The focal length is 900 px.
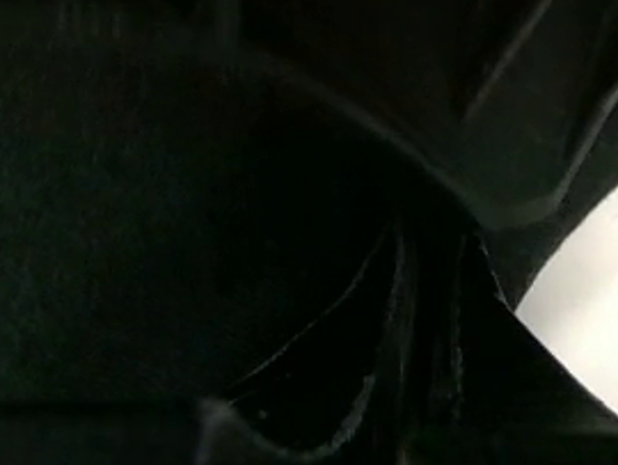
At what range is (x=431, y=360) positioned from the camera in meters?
0.10

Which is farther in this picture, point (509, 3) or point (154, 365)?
point (154, 365)

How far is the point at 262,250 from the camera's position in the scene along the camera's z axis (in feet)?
0.50

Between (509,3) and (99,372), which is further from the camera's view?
(99,372)

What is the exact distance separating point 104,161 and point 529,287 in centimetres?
7.5

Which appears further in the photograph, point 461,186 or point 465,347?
point 461,186

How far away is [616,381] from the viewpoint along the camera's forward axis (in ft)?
0.61

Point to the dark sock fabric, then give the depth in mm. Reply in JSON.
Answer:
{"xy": [21, 227], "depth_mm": 145}

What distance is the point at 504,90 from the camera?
0.361 ft

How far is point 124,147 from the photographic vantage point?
14.4cm

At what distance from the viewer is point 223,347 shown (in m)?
0.15

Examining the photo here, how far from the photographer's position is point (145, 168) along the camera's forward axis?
0.477 feet

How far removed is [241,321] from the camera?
0.503ft

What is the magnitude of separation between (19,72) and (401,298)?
0.07 meters

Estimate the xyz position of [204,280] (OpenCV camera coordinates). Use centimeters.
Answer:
(-1.6, 0.7, 15.1)

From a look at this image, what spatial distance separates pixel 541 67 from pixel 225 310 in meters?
0.07

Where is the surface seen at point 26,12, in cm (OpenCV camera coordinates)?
(-2.0, -1.6, 6.9)
